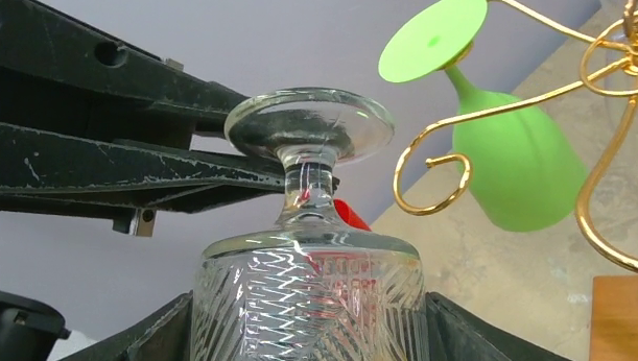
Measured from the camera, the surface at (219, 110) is 15 cm away.
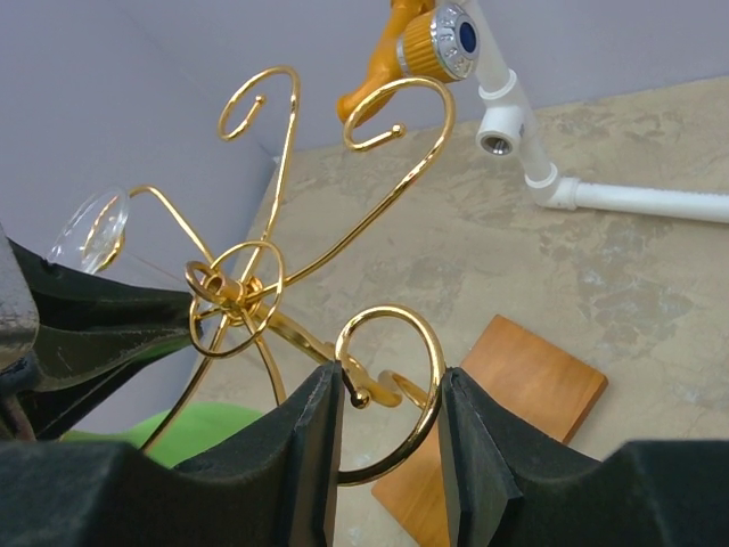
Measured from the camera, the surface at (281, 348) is 65 cm away.
